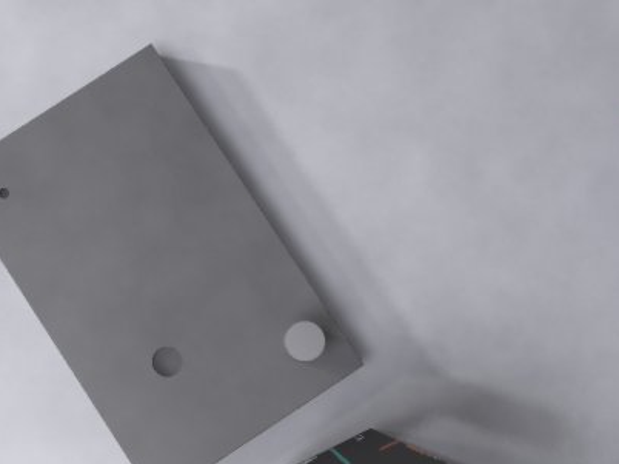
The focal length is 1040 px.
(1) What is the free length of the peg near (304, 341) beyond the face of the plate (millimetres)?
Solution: 32
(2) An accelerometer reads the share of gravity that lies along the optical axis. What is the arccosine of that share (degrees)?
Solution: 8
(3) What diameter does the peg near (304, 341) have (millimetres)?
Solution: 20
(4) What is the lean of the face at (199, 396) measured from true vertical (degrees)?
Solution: 90
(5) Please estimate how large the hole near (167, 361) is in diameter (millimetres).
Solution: 16
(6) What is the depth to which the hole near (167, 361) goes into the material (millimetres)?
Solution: 7
